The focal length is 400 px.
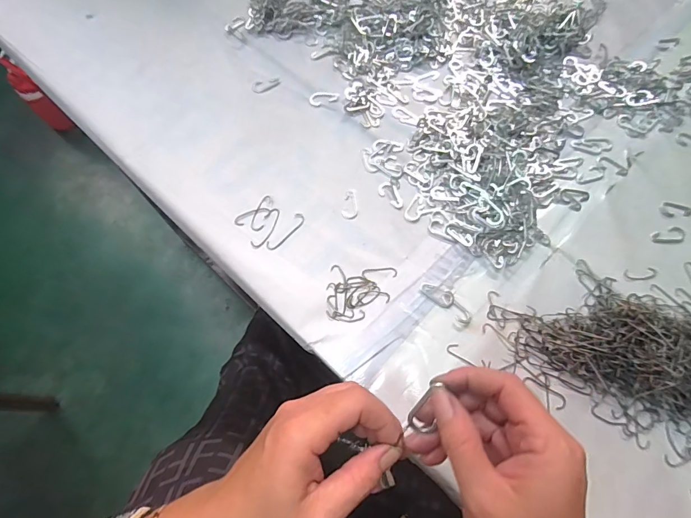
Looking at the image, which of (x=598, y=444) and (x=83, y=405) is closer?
(x=598, y=444)

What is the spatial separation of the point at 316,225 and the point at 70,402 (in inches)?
44.96

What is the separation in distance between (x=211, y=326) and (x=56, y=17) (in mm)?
851

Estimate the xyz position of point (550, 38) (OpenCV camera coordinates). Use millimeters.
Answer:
(276, -297, 535)

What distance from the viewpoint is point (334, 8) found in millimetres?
564

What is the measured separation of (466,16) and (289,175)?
363 millimetres

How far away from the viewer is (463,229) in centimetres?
43.7

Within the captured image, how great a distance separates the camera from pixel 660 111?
0.509 meters

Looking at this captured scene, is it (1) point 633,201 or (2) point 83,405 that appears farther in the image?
(2) point 83,405

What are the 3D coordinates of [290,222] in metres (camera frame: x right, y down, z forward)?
(-0.062, -0.041, 0.445)

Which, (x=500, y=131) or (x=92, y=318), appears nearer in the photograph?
(x=500, y=131)

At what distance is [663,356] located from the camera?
35.7cm

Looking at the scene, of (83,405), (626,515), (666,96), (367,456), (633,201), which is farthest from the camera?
(83,405)

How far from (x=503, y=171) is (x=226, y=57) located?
404 millimetres

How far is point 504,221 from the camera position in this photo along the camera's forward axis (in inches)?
17.01

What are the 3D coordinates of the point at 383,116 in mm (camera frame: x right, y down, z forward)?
(48, -181, 504)

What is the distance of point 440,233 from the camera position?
0.440 m

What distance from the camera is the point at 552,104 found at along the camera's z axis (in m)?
0.508

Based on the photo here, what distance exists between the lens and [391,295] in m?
0.410

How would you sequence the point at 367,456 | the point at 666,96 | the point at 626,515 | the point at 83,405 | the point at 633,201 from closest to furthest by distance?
the point at 367,456 → the point at 626,515 → the point at 633,201 → the point at 666,96 → the point at 83,405

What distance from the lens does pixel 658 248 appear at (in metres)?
0.437

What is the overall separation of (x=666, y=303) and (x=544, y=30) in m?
0.384

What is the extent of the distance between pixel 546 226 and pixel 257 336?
1.912 ft
